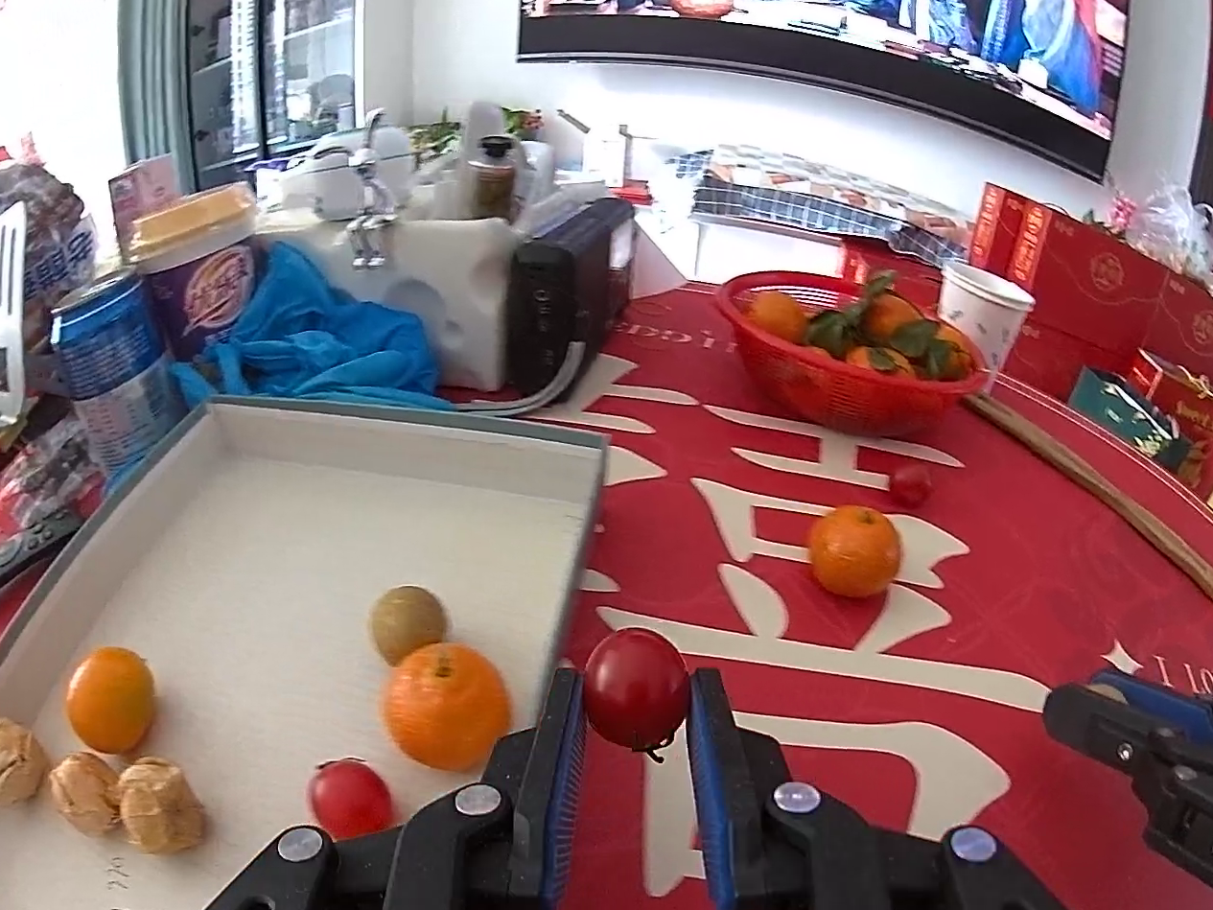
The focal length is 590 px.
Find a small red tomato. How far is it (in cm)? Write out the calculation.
Location: (634, 674)
Edge pixels: (636, 628), (636, 750)
Size in the image = 750 - 628 = 122 px
Physical size ≈ 2.4 cm
Depth = focal length · physical size / size in the image = 590 · 2.4 / 122 = 11.6 cm
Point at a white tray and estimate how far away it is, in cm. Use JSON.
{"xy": [250, 548], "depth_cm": 20.9}
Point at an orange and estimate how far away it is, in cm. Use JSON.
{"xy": [442, 700], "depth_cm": 14.1}
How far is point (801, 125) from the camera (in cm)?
139.4
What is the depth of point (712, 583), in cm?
22.1
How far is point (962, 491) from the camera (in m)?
0.281
